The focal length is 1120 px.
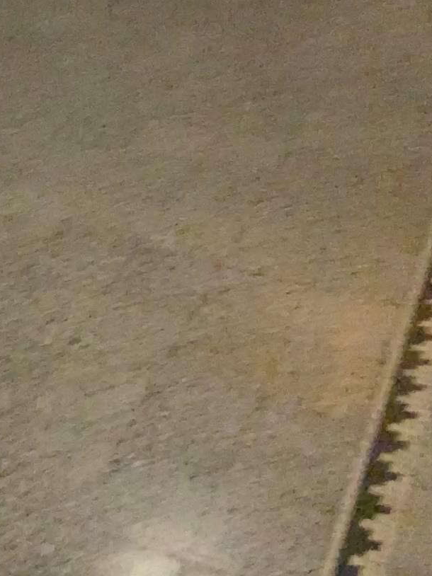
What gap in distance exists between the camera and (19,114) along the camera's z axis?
3063mm

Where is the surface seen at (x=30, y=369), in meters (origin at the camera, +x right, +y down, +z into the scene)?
(-0.36, 0.16, 2.20)

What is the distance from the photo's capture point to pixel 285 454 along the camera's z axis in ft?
6.70

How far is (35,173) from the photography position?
281cm

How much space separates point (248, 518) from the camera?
75.4 inches

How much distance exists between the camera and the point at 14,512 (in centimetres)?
190

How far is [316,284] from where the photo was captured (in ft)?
8.09

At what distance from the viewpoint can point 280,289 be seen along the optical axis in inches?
96.3

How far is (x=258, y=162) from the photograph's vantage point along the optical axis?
2.90m

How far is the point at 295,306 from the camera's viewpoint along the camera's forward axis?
2.40 m

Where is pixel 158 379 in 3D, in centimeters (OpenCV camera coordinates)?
(-11, 18, 219)

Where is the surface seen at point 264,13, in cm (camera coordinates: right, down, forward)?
(16, -91, 369)
